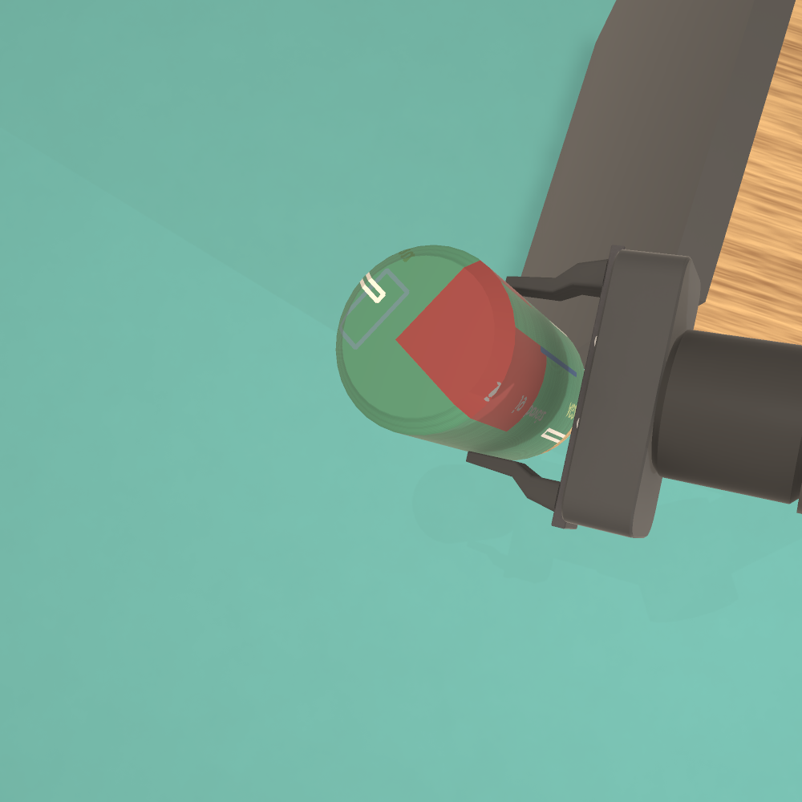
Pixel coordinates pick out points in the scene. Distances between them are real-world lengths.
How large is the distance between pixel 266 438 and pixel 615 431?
1029mm

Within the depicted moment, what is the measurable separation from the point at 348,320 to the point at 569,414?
127 mm

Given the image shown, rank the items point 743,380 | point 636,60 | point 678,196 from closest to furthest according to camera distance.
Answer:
point 743,380 < point 678,196 < point 636,60

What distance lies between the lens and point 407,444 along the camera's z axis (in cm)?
134.0

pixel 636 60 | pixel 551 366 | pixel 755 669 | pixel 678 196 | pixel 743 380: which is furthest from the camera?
pixel 755 669

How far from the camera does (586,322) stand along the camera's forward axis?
2.101 ft

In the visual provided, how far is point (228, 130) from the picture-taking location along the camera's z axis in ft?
4.52

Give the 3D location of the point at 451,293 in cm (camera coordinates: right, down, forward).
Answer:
(1.9, -4.0, 33.5)

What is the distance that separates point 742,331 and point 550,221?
0.49m

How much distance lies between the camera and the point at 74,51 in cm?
138.3

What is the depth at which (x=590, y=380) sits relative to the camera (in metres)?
0.35

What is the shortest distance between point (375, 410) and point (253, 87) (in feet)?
3.83

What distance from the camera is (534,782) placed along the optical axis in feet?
4.27

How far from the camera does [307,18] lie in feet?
4.58

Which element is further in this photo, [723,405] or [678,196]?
[678,196]

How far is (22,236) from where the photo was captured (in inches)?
53.40

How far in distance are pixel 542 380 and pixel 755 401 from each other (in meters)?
0.08

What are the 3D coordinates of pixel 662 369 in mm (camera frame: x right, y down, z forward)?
(100, -12, 345)

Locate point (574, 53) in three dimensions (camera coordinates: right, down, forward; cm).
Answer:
(27.0, -54.0, 139.8)

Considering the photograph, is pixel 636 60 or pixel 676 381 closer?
pixel 676 381

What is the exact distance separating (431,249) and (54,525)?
1130 millimetres

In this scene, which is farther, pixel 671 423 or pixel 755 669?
pixel 755 669

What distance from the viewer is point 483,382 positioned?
327mm
